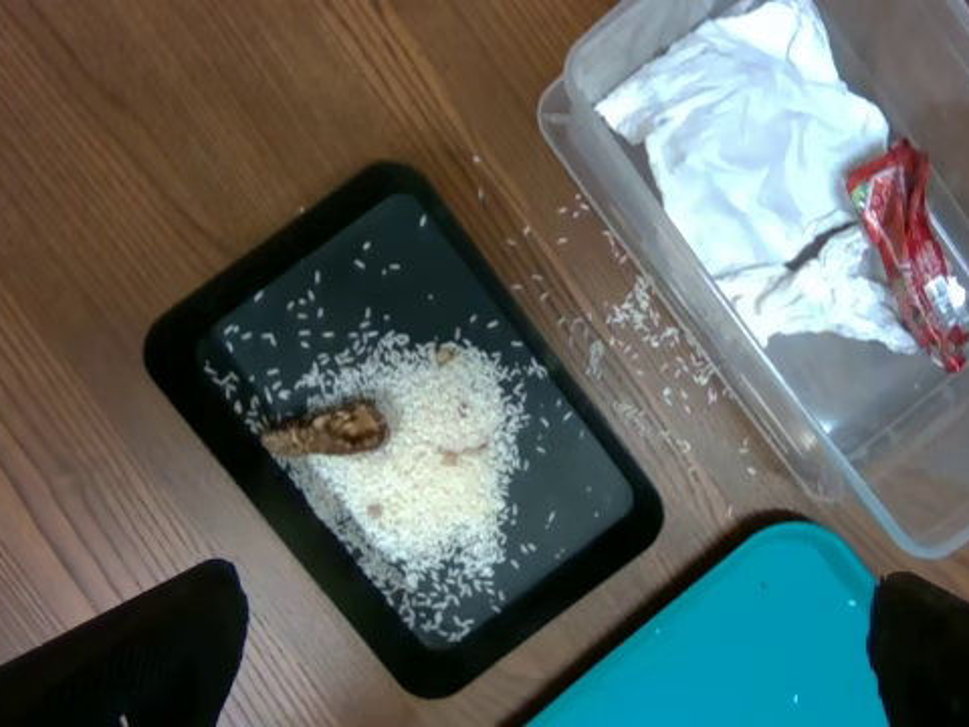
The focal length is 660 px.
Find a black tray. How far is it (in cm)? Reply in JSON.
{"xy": [317, 263], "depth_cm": 39.3}
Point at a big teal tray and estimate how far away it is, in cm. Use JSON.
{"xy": [762, 627], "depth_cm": 42.7}
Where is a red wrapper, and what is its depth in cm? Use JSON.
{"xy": [905, 241], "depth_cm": 38.2}
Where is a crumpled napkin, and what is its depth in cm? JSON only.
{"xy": [751, 150], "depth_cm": 37.8}
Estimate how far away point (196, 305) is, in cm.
38.5
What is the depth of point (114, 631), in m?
0.069
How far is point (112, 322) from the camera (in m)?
0.384
